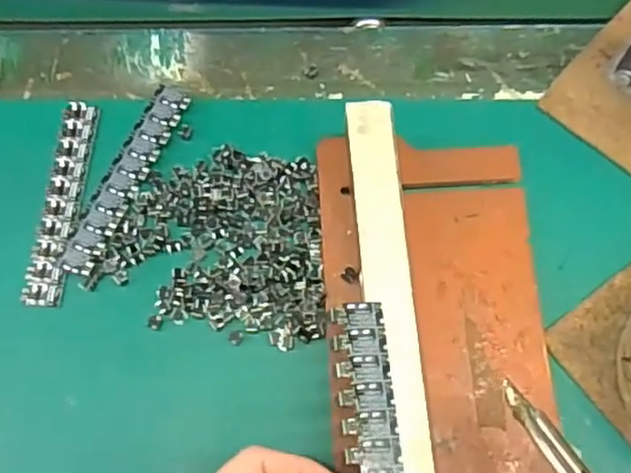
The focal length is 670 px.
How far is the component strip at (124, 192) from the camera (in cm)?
33.9
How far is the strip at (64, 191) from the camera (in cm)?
33.9
